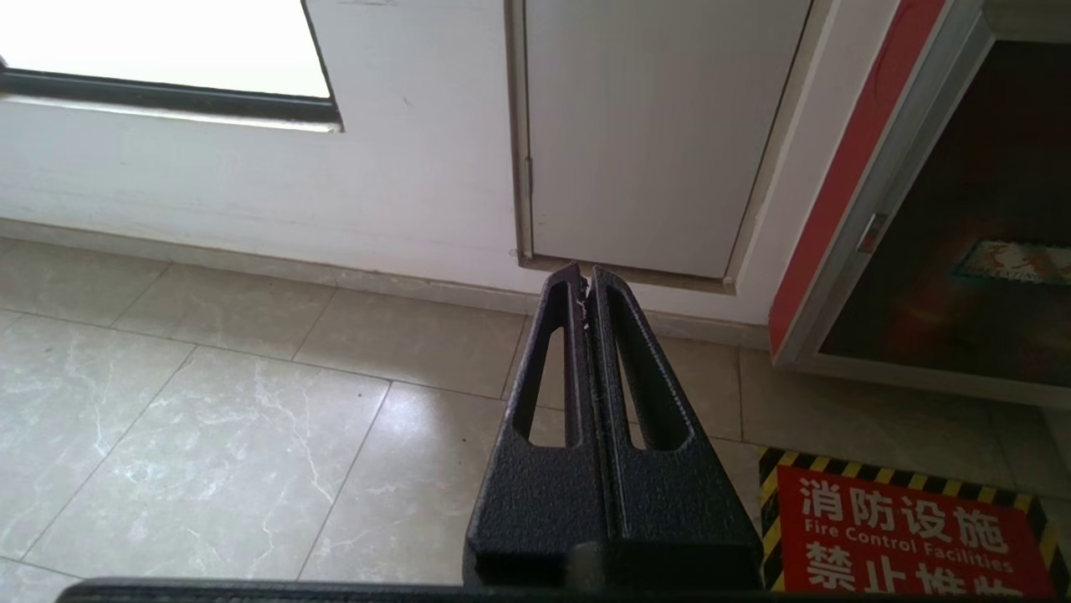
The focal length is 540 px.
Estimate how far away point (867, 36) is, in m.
0.91
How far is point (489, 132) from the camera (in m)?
1.18
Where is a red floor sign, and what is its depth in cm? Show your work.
Position in the image: (904, 535)
Edges: (761, 520), (1045, 525)
Size in pixels = √((1045 - 761)² + (525 - 520)²) = 284 px
Real size ≈ 59.3 cm
Depth = focal length · real size / size in pixels = 540 · 59.3 / 284 = 112.8 cm
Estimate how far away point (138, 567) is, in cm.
112.5
